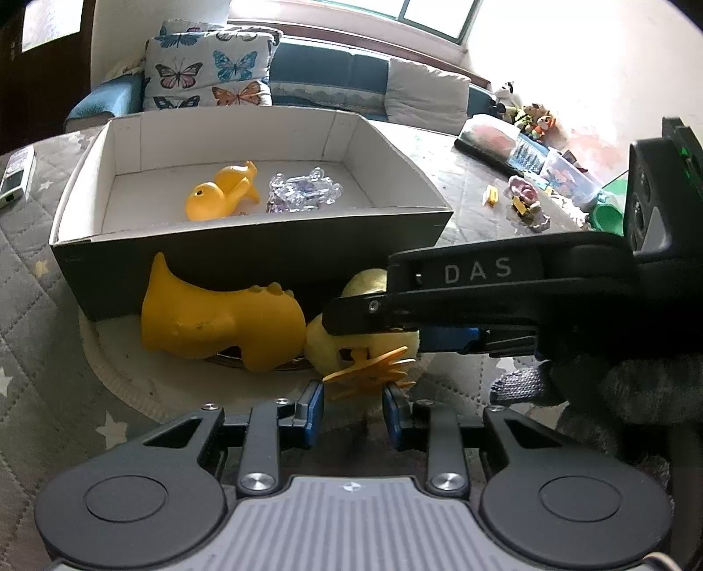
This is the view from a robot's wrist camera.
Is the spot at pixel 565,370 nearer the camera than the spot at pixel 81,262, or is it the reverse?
The spot at pixel 565,370
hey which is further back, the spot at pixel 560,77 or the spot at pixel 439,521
The spot at pixel 560,77
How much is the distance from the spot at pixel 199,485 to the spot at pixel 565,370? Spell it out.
Thirteen centimetres
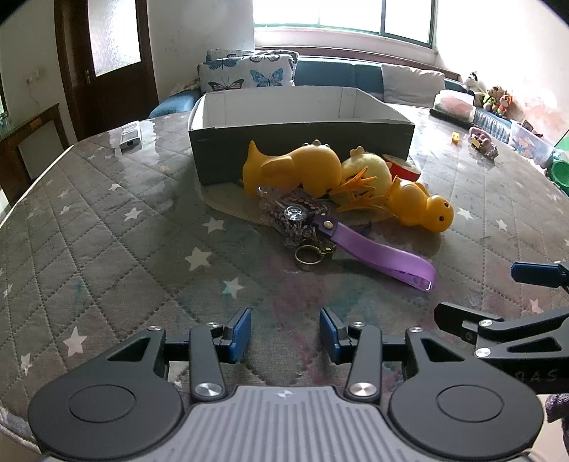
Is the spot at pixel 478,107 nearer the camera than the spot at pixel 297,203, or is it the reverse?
The spot at pixel 297,203
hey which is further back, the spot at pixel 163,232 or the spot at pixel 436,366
The spot at pixel 163,232
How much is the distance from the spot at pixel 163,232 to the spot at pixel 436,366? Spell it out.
Twenty-four centimetres
